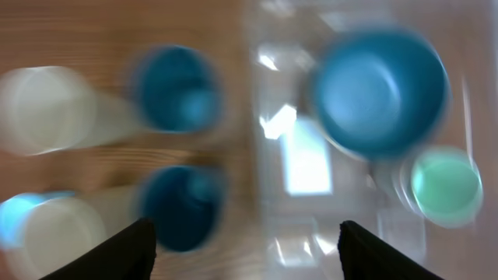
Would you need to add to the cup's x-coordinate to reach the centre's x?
Yes
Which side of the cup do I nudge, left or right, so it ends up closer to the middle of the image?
Left
